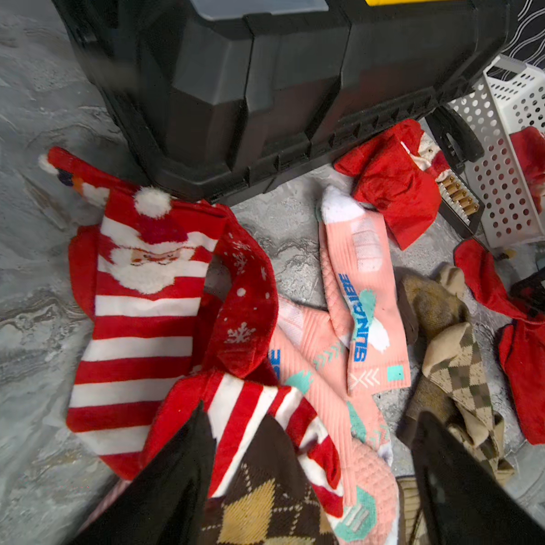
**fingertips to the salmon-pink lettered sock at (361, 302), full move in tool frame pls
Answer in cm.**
The hand-frame displacement from the fingertips to the salmon-pink lettered sock at (361, 302) is 4.7 centimetres to the right, 9.0 centimetres down and 19.8 centimetres forward.

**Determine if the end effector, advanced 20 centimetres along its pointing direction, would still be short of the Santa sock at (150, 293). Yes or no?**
No.

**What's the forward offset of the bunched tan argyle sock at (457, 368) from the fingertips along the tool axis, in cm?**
Looks like 19.8 centimetres.

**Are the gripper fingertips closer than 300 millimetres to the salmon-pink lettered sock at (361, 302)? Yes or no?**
Yes.

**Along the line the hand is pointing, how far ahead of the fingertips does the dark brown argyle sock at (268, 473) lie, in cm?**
The dark brown argyle sock at (268, 473) is 6.2 centimetres ahead.

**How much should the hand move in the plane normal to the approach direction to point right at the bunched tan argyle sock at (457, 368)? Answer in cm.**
In the gripper's frame, pointing the fingers straight at the bunched tan argyle sock at (457, 368) calls for a shift of 16.4 centimetres to the right and 17.7 centimetres down.

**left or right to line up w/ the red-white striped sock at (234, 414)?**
Should be left.

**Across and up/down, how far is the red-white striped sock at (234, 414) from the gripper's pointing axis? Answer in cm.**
The sideways and vertical offset from the gripper's axis to the red-white striped sock at (234, 414) is 5.2 centimetres to the left and 8.5 centimetres down.

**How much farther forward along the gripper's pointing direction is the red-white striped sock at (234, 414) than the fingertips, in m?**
I'd say 0.071 metres.

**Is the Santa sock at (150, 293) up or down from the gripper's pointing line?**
In the end effector's frame, the vertical direction toward the Santa sock at (150, 293) is down.

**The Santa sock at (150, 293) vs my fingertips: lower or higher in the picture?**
The Santa sock at (150, 293) is higher in the picture.

